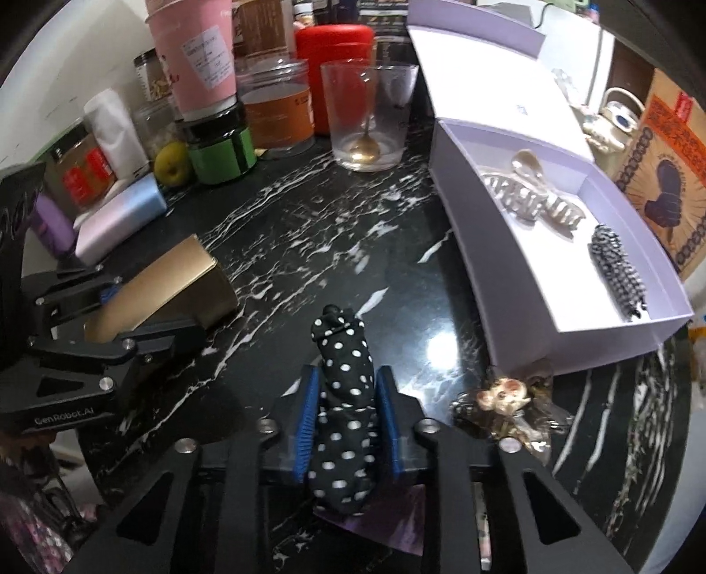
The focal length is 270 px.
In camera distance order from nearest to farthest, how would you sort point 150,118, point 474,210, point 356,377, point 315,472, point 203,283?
point 315,472 → point 356,377 → point 203,283 → point 474,210 → point 150,118

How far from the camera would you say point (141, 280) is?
5.02 inches

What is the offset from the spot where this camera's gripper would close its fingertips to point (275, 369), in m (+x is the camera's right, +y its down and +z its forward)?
(-0.040, 0.000, 0.012)

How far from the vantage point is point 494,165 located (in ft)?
0.765

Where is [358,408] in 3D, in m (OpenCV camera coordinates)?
(0.004, 0.042, 0.101)

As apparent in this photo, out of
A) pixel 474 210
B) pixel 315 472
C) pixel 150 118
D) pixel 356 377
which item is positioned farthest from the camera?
pixel 150 118

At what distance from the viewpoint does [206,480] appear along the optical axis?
0.198 feet

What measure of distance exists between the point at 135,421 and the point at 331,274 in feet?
0.536

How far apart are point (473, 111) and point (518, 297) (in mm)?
212

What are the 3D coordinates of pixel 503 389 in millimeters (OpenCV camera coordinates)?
(68, 39, 101)

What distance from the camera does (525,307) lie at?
109 millimetres

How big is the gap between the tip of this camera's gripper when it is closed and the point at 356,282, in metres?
0.064

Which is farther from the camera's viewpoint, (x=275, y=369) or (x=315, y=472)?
(x=275, y=369)

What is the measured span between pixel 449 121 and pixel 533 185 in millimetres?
97

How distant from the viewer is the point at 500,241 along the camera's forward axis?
0.427 feet

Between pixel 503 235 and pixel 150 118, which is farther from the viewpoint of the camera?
pixel 150 118

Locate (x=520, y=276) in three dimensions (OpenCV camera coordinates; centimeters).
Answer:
(8.4, -1.2, 11.2)

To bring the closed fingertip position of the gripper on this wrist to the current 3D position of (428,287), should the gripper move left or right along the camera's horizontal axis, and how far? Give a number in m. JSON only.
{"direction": "right", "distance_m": 0.050}

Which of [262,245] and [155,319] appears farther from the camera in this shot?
[262,245]

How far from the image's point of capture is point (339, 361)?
0.363 ft

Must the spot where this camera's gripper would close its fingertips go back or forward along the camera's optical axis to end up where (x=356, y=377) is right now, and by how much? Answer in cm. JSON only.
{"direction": "back", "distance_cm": 2.2}

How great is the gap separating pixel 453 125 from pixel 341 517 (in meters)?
0.299

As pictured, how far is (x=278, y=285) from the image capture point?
0.565 feet

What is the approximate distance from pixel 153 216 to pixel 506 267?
1.008ft

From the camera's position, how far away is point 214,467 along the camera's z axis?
6.1 cm

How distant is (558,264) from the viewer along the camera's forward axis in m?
0.175

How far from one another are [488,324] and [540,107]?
29.5cm
